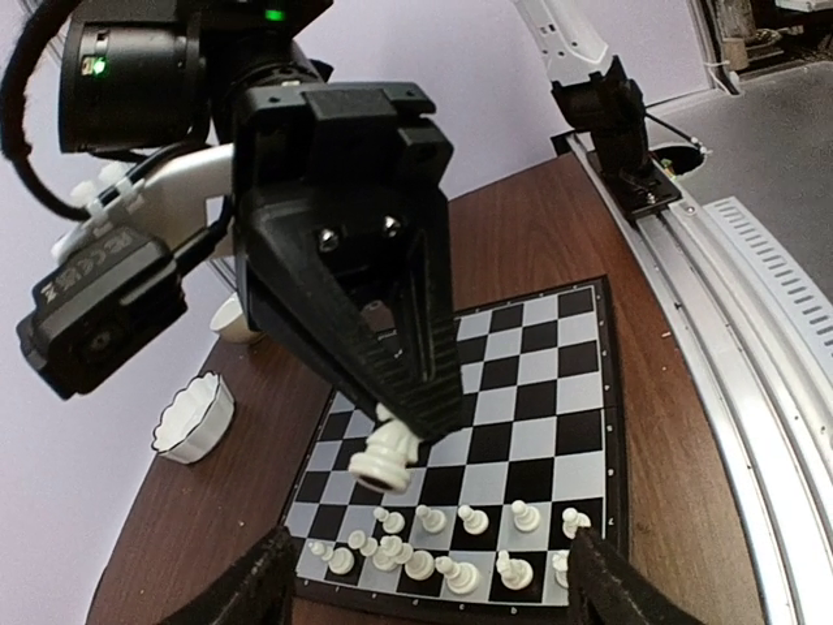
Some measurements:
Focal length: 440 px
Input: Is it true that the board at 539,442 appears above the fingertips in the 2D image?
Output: Yes.
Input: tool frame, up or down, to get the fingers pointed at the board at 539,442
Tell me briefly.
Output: Go down.
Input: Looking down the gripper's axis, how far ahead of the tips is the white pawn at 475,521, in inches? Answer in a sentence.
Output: To be level with the white pawn at 475,521, the gripper must still advance 4.4 inches.
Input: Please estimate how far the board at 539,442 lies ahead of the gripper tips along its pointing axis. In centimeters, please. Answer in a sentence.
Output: The gripper's remaining advance to be level with the board at 539,442 is 15.8 centimeters.
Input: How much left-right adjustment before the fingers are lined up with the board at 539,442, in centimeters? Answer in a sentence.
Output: The horizontal offset in the image from the tool tip to the board at 539,442 is 7.0 centimeters to the right.
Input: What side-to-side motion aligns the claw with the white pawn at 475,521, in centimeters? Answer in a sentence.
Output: Lining my fingers up with the white pawn at 475,521 takes a sideways move of 2.6 centimeters to the right.
